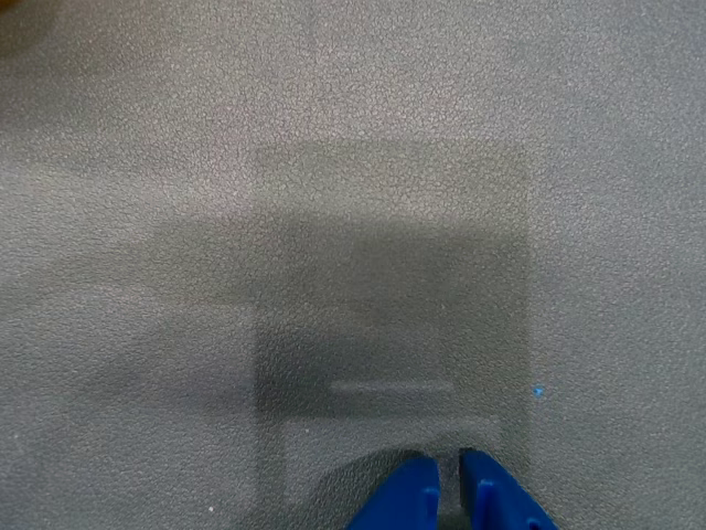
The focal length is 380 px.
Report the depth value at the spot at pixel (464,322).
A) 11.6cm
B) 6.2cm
B)
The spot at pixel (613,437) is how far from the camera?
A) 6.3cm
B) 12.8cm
A)
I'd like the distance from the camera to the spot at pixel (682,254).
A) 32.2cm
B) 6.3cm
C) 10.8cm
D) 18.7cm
B)
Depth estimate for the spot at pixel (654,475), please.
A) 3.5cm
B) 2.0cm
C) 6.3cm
C)
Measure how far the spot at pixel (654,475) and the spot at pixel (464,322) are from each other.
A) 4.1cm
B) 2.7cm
A)
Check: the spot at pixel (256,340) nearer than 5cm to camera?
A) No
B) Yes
A)
